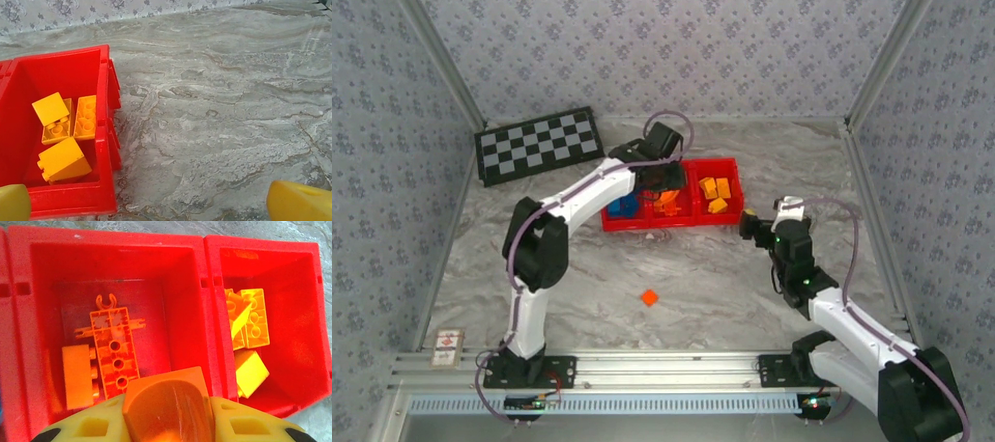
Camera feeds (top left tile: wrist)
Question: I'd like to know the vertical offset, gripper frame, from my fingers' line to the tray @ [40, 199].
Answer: down 9.0 centimetres

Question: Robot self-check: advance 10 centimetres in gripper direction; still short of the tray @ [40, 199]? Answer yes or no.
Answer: no

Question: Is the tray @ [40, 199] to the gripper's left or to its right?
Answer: left

